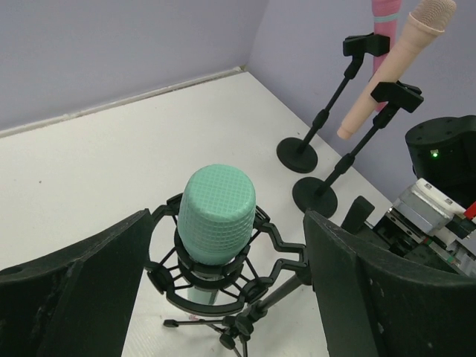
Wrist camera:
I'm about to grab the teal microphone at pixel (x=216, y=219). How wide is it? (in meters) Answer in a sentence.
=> The span of the teal microphone at pixel (x=216, y=219) from edge to edge is 0.040m.
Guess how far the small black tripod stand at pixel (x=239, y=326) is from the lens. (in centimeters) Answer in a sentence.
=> Along the camera's viewing axis, the small black tripod stand at pixel (x=239, y=326) is 33.1cm out.
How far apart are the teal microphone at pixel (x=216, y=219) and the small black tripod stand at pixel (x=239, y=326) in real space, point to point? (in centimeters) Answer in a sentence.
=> The estimated distance from the small black tripod stand at pixel (x=239, y=326) to the teal microphone at pixel (x=216, y=219) is 23.7cm.
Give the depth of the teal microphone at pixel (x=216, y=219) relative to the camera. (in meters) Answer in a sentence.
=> The teal microphone at pixel (x=216, y=219) appears at a camera distance of 0.145m.
